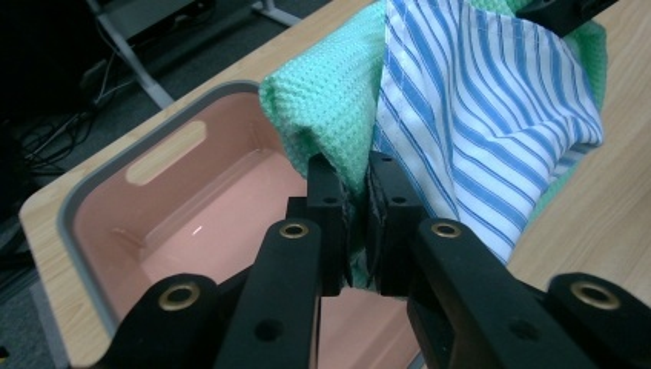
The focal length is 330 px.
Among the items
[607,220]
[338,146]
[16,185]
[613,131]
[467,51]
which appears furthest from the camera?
[16,185]

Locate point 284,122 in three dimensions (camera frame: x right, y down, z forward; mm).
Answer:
(-12, -19, 100)

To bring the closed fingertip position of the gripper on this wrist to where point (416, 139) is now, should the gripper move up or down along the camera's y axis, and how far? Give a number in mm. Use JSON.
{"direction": "up", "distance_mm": 18}

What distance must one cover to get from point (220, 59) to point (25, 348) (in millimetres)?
1370

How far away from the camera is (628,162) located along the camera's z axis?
0.294 m

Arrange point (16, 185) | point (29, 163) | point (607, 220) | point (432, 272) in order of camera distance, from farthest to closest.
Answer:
point (29, 163) > point (16, 185) > point (607, 220) > point (432, 272)

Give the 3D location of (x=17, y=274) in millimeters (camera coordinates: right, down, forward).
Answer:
(-1121, 326, 1205)

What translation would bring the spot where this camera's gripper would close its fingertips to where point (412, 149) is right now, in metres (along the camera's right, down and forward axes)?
(0.020, -0.014, 0.003)

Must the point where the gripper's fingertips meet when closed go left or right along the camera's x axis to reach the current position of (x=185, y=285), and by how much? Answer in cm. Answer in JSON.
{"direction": "left", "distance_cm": 3.7}

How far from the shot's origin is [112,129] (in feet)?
4.970

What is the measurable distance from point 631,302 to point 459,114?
96mm

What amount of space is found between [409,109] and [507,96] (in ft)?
0.168

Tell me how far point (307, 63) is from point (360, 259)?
0.063 m

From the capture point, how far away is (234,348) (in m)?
0.048

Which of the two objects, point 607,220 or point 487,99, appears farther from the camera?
point 607,220

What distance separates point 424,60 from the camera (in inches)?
4.72

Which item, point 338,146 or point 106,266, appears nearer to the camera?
point 338,146

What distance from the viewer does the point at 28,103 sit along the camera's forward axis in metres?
1.411

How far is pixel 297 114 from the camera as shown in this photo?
0.098 meters

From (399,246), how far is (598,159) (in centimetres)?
32.0

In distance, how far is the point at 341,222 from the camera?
0.083 m

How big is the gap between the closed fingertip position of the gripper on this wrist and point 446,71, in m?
0.058

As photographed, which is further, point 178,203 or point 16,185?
point 16,185

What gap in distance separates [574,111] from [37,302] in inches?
60.51

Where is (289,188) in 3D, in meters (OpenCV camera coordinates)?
(-0.036, 0.004, 0.334)

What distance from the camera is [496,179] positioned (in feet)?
0.406

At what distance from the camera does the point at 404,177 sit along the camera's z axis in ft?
0.305
